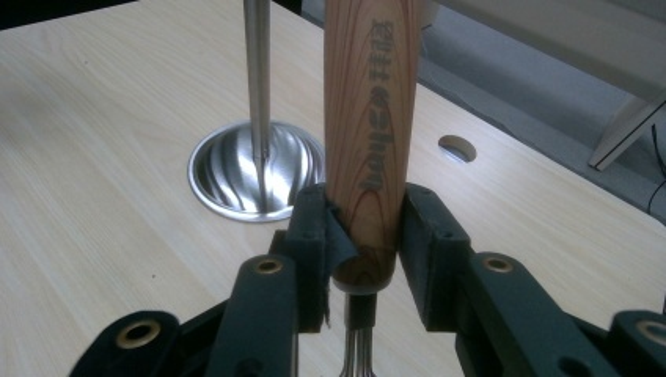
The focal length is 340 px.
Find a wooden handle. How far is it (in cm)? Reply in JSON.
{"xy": [373, 27], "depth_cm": 7.9}
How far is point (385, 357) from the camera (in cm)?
26.0
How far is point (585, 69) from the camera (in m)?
1.336
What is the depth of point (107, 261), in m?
0.281
